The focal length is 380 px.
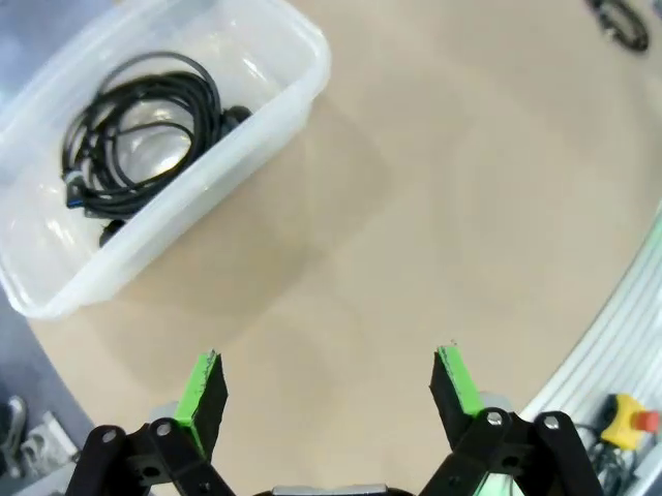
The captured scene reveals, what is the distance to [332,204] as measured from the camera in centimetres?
36.0

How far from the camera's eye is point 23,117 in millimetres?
260

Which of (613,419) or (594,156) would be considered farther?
(613,419)

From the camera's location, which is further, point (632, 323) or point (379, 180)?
point (632, 323)

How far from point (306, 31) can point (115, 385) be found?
0.381 meters

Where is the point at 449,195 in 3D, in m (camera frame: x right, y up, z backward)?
(0.121, 0.059, -0.365)

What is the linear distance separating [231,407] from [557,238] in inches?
15.16

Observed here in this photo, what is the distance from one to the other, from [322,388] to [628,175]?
0.469m

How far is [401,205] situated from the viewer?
14.24 inches

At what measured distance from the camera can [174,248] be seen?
1.146ft

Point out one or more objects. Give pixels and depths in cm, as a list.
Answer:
- bin (295, 98): 25.6 cm

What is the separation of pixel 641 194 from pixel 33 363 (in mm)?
1888

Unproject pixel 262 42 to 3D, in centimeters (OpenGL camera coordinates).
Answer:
(-6.7, 20.9, -32.5)

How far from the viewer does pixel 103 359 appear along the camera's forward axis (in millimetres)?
332

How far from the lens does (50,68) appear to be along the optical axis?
0.252m

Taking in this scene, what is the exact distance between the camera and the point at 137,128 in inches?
13.67

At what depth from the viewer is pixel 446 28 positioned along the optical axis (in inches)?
15.51

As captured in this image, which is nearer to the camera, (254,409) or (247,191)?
(254,409)
